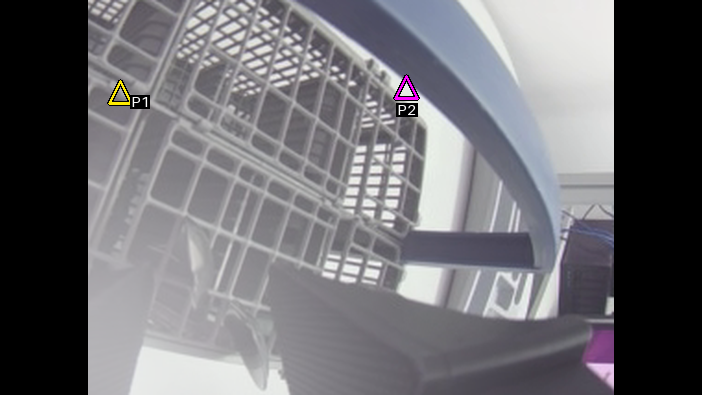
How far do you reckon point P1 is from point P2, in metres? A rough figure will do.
0.39 m

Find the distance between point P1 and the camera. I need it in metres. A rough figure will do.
0.10 m

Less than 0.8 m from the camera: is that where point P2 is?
Yep

